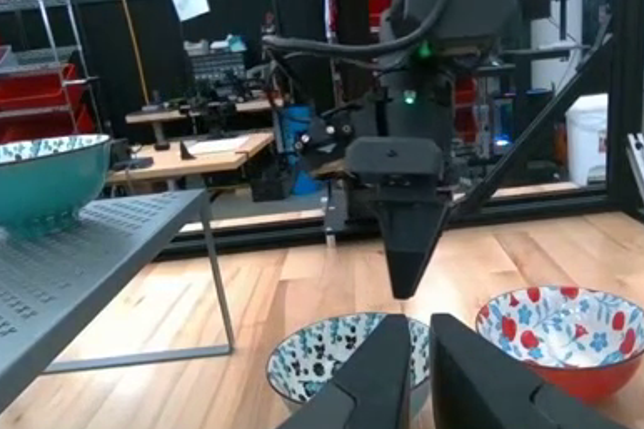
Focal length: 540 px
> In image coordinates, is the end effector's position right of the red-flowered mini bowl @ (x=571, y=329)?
no
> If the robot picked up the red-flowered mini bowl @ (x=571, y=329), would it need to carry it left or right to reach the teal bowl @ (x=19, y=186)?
left
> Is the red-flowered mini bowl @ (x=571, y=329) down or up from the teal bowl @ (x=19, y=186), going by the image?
down
